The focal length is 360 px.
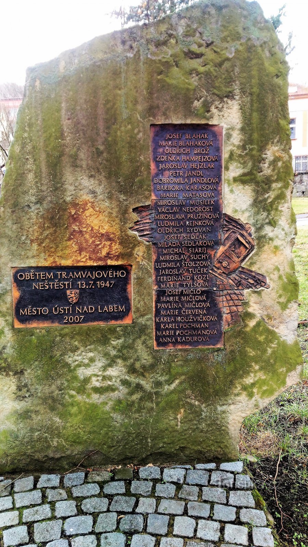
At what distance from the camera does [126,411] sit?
111 inches

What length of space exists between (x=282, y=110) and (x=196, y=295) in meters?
1.60

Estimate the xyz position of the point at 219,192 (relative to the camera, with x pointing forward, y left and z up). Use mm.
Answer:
(2799, -513, 637)

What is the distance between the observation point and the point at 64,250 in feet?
9.09

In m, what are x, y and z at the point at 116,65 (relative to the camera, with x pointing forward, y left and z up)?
(2.63, 0.28, 1.54)

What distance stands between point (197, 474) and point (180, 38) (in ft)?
10.8

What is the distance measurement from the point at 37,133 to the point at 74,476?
2.64 m

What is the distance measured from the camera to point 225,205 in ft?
9.22

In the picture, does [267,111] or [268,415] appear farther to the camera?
[268,415]

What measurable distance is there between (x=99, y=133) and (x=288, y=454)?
2915 millimetres

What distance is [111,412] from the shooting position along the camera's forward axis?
2797mm

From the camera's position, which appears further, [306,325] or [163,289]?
[306,325]

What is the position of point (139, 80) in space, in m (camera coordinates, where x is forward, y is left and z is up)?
(2.65, 0.11, 1.44)

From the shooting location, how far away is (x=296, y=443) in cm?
293

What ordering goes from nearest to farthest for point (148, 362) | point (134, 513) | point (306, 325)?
point (134, 513)
point (148, 362)
point (306, 325)

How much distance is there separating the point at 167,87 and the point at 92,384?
2.35 meters

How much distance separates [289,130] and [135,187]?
129cm

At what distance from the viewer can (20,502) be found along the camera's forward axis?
8.20ft

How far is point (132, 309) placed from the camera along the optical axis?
9.29ft

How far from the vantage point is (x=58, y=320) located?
9.24ft

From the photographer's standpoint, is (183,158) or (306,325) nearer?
(183,158)

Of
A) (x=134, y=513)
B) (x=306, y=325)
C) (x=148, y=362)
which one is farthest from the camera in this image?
(x=306, y=325)

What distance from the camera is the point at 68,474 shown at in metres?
2.77
